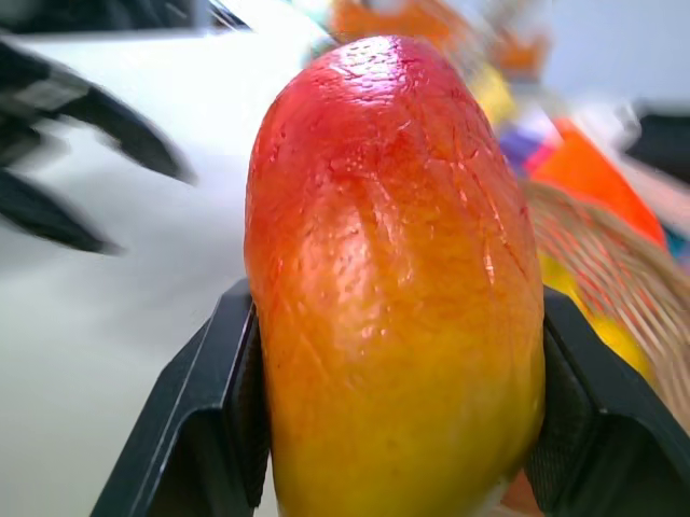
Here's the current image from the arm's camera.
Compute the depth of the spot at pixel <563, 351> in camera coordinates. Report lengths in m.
around 0.066m
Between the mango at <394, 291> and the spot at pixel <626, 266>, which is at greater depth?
the spot at pixel <626, 266>
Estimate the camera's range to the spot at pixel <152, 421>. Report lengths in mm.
around 56mm
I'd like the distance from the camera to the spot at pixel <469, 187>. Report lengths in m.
around 0.063m
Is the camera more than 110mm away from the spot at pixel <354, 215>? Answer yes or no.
no
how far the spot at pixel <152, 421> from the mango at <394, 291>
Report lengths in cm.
around 3.6cm
